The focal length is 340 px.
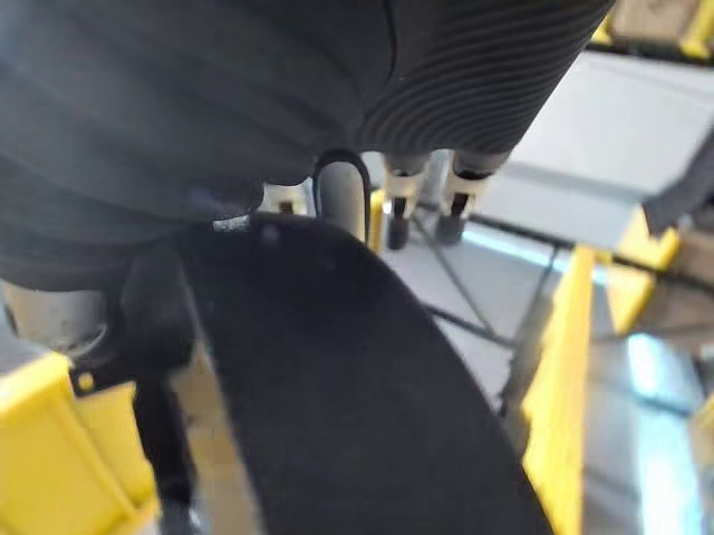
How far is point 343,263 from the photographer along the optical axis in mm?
84

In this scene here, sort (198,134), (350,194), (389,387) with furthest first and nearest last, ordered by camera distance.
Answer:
(350,194) → (389,387) → (198,134)

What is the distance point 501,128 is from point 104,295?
10.0 cm

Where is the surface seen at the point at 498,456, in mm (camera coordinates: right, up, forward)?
(31, -37, 72)

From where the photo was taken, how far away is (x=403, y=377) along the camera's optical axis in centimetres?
7.3

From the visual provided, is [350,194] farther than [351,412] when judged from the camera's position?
Yes

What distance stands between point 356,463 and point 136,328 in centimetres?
6.0

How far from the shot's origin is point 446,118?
3.06 inches

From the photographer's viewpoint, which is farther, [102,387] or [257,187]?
[102,387]

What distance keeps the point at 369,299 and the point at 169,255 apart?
4.6 centimetres

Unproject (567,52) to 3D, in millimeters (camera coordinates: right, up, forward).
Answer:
(40, 43, 63)

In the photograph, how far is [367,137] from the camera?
89mm

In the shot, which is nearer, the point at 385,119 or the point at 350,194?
the point at 385,119

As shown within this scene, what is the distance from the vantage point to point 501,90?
0.07 meters

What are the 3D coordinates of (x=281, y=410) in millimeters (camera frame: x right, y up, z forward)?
(-13, -25, 65)

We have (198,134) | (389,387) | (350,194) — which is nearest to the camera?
(198,134)

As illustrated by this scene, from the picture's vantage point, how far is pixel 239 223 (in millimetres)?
81

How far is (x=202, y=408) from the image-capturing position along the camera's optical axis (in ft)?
0.23

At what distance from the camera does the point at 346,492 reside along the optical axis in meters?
0.06

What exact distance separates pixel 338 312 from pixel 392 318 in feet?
0.04

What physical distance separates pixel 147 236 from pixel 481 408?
0.261 feet

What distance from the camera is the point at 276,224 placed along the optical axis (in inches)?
3.35
